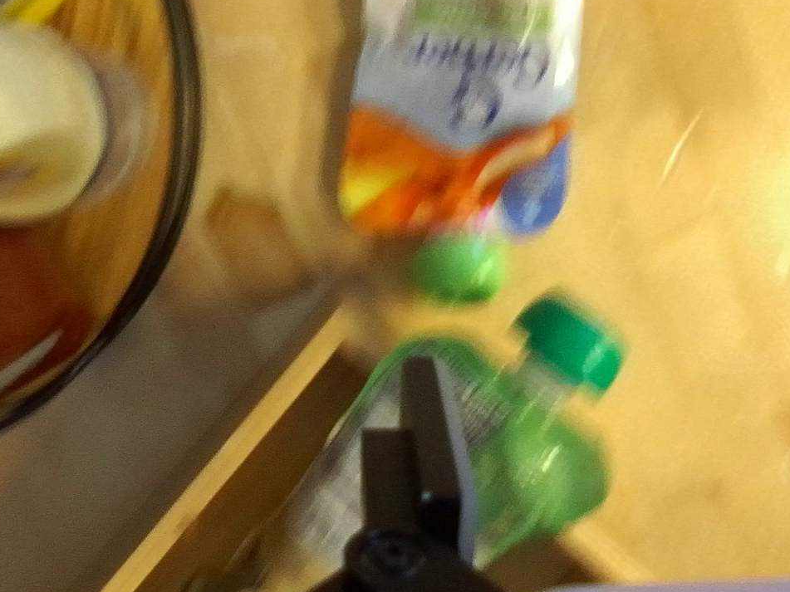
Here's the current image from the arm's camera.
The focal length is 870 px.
the green cap at pixel 575,346 width, estimated (cm) = 1.9
depth at the green cap at pixel 575,346 (cm) = 24.1
the green cap at pixel 575,346 real-world length (cm) = 3.1
